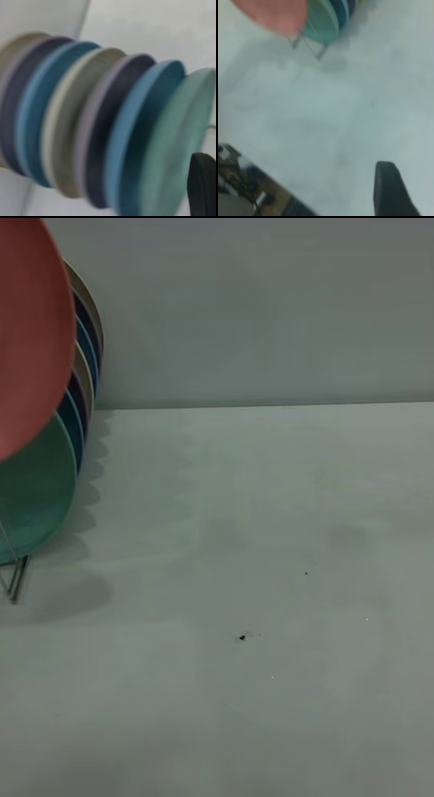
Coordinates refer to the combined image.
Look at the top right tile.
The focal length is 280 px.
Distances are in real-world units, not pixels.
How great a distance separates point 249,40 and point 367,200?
0.531 meters

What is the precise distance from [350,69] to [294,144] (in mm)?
207

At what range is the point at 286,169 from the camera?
0.583 meters

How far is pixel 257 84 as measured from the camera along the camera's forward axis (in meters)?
0.708

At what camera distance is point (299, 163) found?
57.9 cm

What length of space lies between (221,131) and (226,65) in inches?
7.76

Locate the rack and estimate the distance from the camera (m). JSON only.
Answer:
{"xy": [322, 53], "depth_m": 0.678}

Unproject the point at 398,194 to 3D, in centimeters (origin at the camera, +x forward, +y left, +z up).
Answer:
(9.3, -2.4, -2.8)

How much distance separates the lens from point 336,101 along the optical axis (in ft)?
2.001

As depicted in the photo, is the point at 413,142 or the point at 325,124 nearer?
the point at 413,142

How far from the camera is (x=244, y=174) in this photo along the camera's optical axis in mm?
1623

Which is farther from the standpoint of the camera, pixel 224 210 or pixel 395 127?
pixel 224 210

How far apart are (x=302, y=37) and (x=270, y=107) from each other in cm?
20.1

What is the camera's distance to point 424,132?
20.49 inches

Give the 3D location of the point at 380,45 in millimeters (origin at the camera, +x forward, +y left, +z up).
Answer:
(631, -119, 139)

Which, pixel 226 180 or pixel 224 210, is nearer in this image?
pixel 224 210

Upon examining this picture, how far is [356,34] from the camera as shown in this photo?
66.6 cm

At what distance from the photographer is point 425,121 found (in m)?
0.529
